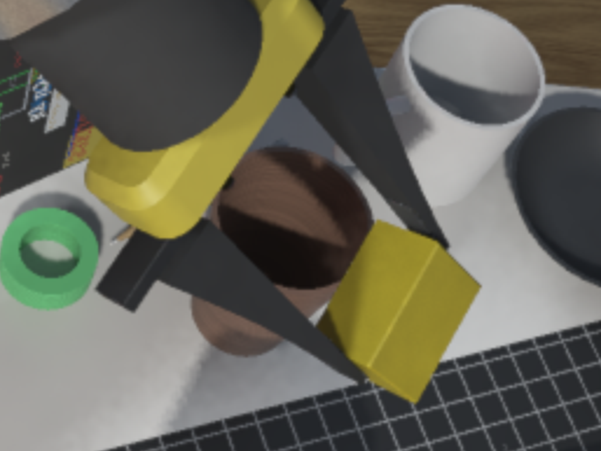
Operator: Would the block at 398,309 be more than 110 cm from the camera in this shot? Reply YES or NO.
Robot: NO
Operator: Who is nearer to the camera, the spot at 429,153 or the spot at 394,269?
Robot: the spot at 394,269
Operator: Looking at this photo, would you say the spot at 372,24 is nearer to the camera than the spot at 557,218? Reply YES or NO.
Robot: NO
Operator: I want to know how far the spot at 125,155 is from the camera.
Robot: 36.3 cm
Operator: Depth reading at the spot at 546,248?
Robot: 74.5 cm
Operator: In the actual world, the spot at 354,206 is how far from the block at 398,309?
Robot: 18.5 cm
Operator: Work out how far the spot at 354,206 is from the camera's viewpoint.
Robot: 63.6 cm
Operator: distance the spot at 546,248 and the spot at 372,24
Robot: 92.8 cm
